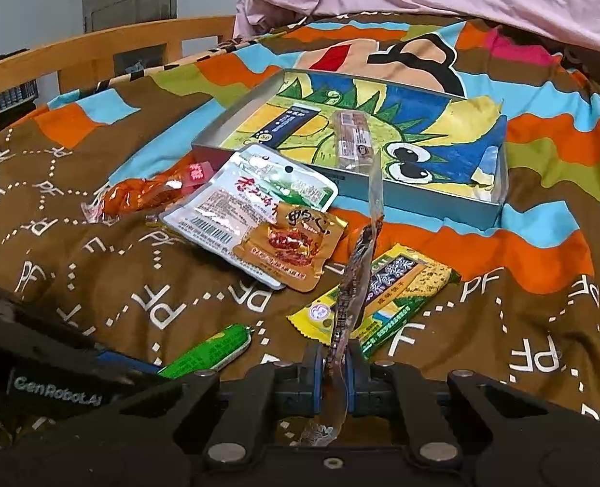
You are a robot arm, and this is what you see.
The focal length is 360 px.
Could you check if the orange-red bag @ (146, 192) is closer to the camera than 0.1 meters? (yes/no)
No.
Distance between the brown meat packet @ (291, 243) and the shallow grey tray @ (425, 197) please
0.139 meters.
Which lies at a shorter distance from the camera: the brown meat packet @ (291, 243) or the surface at (327, 320)?
The surface at (327, 320).
Pick the nearer of the yellow-green biscuit pack @ (387, 295) and the white-green pouch @ (252, 198).
The yellow-green biscuit pack.
What distance is the shallow grey tray @ (425, 197) from the camera at?
0.320 meters.
Going by depth from the camera, is the wooden bed rail @ (87, 55) the nearer one relative to the surface at (520, 300)? (yes/no)
No.
From the camera's viewpoint, is the surface at (462, 60) closer in than the surface at (488, 277)? (yes/no)
No.
between the surface at (552, 103) and the surface at (244, 2) which is further from camera
The surface at (244, 2).
